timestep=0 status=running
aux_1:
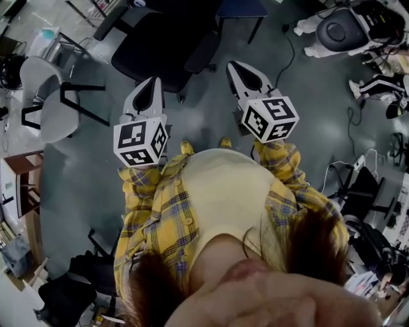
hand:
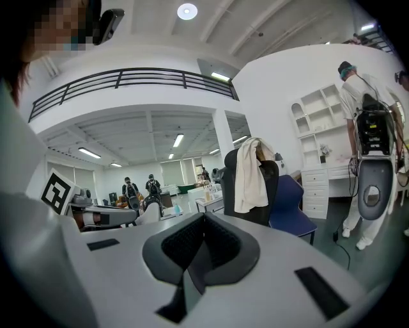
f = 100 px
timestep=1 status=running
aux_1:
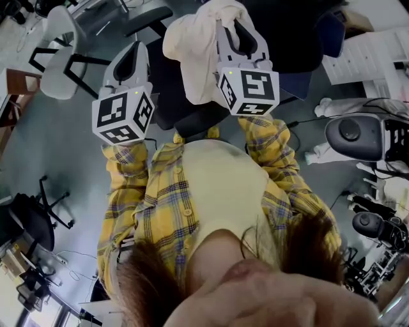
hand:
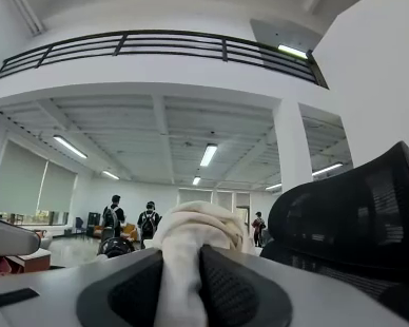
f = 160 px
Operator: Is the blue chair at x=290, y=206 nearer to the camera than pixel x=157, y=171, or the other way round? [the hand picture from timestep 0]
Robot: Pretty sure it's the blue chair at x=290, y=206.
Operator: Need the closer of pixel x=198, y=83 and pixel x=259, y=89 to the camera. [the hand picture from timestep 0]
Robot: Pixel x=259, y=89 is nearer the lens.
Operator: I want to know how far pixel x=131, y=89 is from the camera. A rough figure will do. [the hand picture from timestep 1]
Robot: The depth is 1.6 metres.
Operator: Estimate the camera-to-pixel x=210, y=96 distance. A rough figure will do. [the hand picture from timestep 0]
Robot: Around 2.0 metres.
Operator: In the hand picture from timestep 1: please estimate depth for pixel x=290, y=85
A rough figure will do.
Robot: It's 1.8 metres away.
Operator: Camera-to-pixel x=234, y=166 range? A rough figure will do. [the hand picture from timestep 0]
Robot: 0.8 metres.
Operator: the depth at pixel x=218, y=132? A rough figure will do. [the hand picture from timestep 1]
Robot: It's roughly 2.9 metres from the lens.
